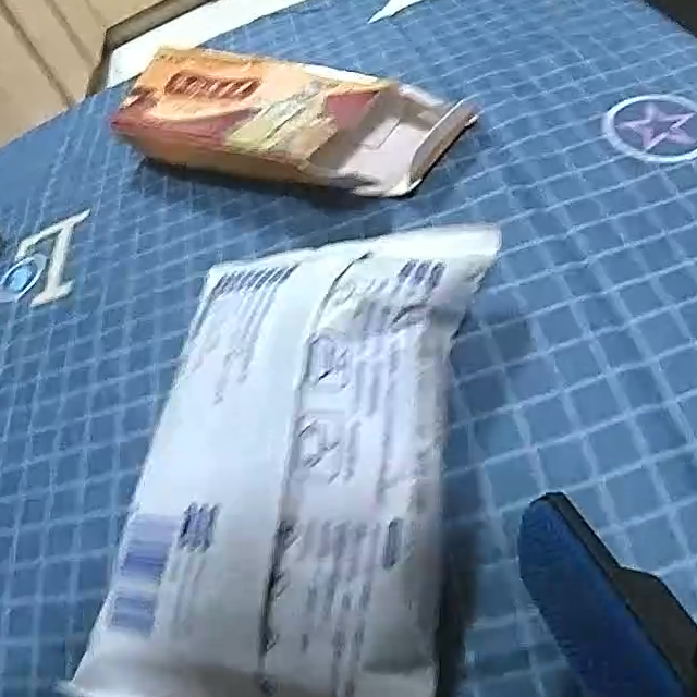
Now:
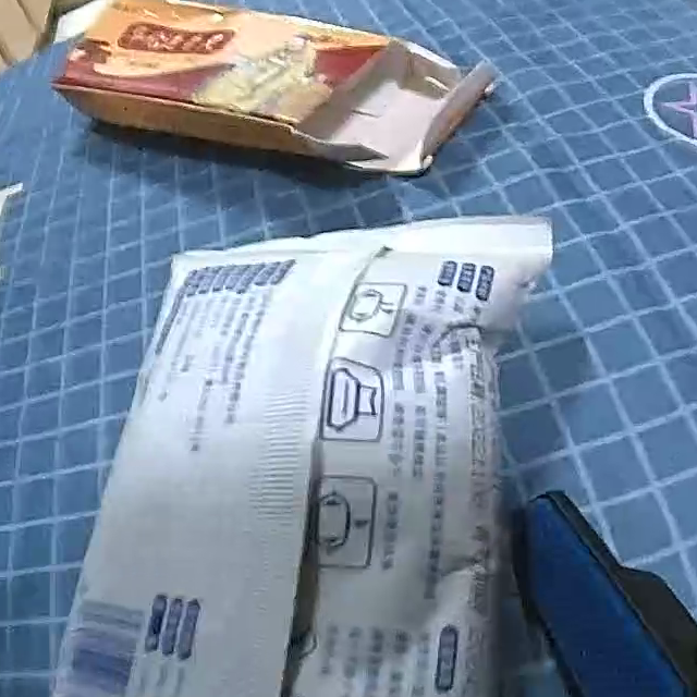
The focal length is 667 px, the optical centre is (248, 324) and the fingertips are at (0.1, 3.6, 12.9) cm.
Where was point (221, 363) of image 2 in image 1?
[237, 342]
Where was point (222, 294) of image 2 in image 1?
[242, 292]
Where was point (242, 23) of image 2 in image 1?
[267, 71]
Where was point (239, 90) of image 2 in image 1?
[262, 131]
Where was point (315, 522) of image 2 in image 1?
[298, 449]
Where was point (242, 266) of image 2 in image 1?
[259, 271]
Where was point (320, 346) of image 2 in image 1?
[306, 325]
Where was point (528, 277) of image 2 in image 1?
[475, 271]
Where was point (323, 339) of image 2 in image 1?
[309, 319]
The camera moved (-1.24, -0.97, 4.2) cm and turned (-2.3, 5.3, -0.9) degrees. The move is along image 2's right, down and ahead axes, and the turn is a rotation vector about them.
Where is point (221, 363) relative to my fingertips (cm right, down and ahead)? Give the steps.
Same point in image 1: (237, 342)
Lens distortion: small
Corrected for the turn = (237, 342) rotated by (2.3, -5.3, 0.9) degrees = (175, 315)
Disparity in y = 315 - 363 = -48 px
Pixels from centre = 315 - 324 = -9 px
Depth = (focal length * move down - pixels from centre * move ahead) / disparity = (667 * (-0.97) - (-9) * 4.2) / (-48) = (-646.99 - (-37.8)) / (-48) = -609.19 / (-48) = 12.7 cm
Right of the camera = (x - centre x) * depth / focal length = (221 - 248) * 12.7 / 667 = -0.5 cm
Down from the camera = (y - centre y) * depth / focal length = (363 - 324) * 12.7 / 667 = 0.7 cm
Offset = (right, down, depth) - fingertips = (-0.5, 0.7, 12.7) - (0.1, 3.6, 12.9) = (-0.6, -2.9, -0.2) cm
Would closing now pinch that exact spot? no
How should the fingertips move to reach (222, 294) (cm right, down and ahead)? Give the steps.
Same point in image 1: (242, 292)
Lens distortion: small
Corrected for the turn = (242, 292) rotated by (2.3, -5.3, 0.9) degrees = (181, 264)
Disparity in x = 181 - 222 = -41 px
Pixels from centre = 181 - 248 = -67 px
Depth = (focal length * move right - pixels from centre * move ahead) / disparity = (667 * (-1.24) - (-67) * 4.2) / (-41) = (-827.08 - (-281.4)) / (-41) = -545.68 / (-41) = 13.3 cm
Right of the camera = (x - centre x) * depth / focal length = (222 - 248) * 13.3 / 667 = -0.5 cm
Down from the camera = (y - centre y) * depth / focal length = (294 - 324) * 13.3 / 667 = -0.6 cm
Offset = (right, down, depth) - fingertips = (-0.5, -0.6, 13.3) - (0.1, 3.6, 12.9) = (-0.6, -4.2, 0.4) cm
Would closing now pinch that exact spot? no
